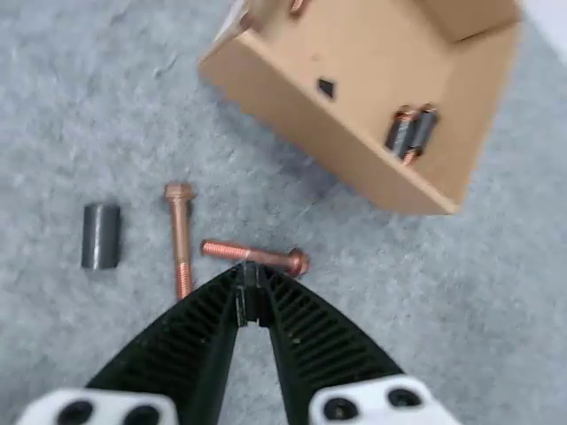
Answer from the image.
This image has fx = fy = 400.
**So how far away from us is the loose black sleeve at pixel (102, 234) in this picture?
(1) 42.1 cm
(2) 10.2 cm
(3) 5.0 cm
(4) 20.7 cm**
(4)

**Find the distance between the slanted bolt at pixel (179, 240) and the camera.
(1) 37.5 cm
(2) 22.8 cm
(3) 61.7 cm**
(2)

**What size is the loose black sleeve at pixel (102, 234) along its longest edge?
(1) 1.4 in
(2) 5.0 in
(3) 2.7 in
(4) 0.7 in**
(1)

